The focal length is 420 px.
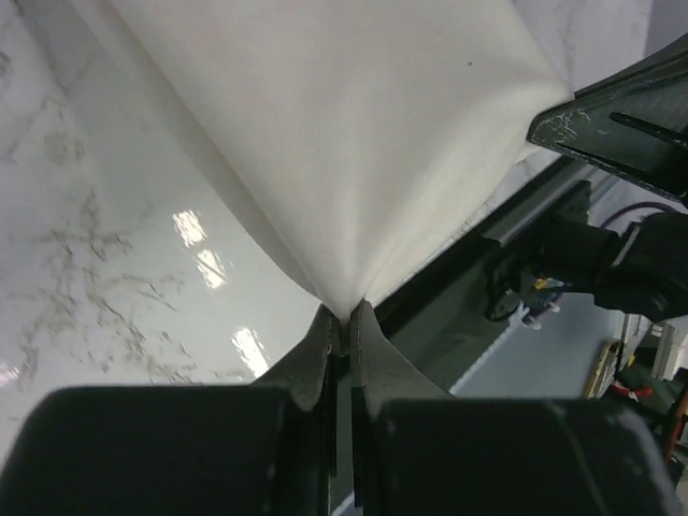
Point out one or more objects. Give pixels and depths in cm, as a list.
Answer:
- cream-white t-shirt (323, 140): 14.8 cm

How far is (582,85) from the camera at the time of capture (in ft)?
1.361

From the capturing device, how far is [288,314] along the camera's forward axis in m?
0.251

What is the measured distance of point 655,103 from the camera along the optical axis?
0.614 ft

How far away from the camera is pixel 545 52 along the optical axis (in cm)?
35.2

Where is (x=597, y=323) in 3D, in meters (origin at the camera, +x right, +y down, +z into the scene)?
(0.408, 0.105, 0.690)

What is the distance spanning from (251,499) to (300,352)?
0.068 m

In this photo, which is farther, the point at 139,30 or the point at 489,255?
the point at 489,255

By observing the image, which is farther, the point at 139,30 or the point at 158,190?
the point at 158,190

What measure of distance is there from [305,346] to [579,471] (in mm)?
77

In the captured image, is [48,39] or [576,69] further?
[576,69]

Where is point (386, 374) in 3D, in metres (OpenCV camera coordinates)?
(0.007, 0.023, 0.084)

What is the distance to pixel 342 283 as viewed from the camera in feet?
0.447

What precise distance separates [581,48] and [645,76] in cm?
24.7

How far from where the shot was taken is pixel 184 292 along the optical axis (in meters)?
0.203

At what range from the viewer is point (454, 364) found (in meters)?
0.397

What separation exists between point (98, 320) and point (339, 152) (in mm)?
127

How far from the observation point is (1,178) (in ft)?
0.477
